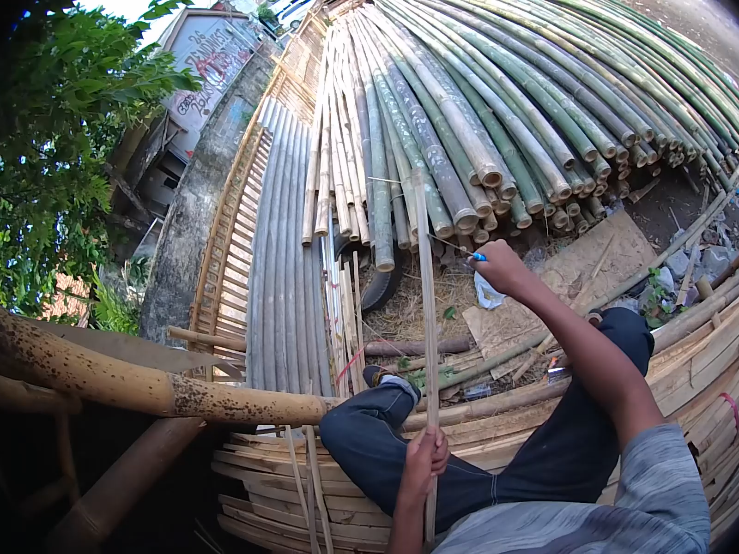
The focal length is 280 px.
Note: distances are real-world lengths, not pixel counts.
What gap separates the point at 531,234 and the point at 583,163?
1.643ft

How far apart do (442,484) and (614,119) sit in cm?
147.1

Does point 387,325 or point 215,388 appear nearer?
point 215,388

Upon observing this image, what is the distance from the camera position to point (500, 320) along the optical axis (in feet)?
4.358

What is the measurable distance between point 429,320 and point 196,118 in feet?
22.449

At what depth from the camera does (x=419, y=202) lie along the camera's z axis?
0.434 m

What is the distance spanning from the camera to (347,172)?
6.179ft

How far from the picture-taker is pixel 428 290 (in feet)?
1.348

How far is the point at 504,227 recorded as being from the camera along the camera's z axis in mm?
1397

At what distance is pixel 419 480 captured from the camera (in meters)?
0.336

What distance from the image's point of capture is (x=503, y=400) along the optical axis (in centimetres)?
62.0

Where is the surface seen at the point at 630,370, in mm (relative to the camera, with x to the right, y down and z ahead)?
(345, 129, 240)

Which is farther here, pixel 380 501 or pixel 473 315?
pixel 473 315

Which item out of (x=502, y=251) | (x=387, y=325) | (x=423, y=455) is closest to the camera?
(x=423, y=455)

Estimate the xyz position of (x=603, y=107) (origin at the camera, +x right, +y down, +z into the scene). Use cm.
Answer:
(103.3, -74.9, 75.6)

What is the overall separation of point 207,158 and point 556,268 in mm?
6065

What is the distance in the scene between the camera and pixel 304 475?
723 millimetres

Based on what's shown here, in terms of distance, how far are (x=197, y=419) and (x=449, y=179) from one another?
108.6 cm

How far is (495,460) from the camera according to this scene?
19.25 inches

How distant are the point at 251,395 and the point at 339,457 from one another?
218mm

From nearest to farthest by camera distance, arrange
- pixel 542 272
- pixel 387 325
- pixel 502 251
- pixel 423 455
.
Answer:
1. pixel 423 455
2. pixel 502 251
3. pixel 542 272
4. pixel 387 325

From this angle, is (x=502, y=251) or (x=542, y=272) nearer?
(x=502, y=251)

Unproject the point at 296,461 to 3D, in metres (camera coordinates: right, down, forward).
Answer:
(-0.245, 0.609, 0.773)
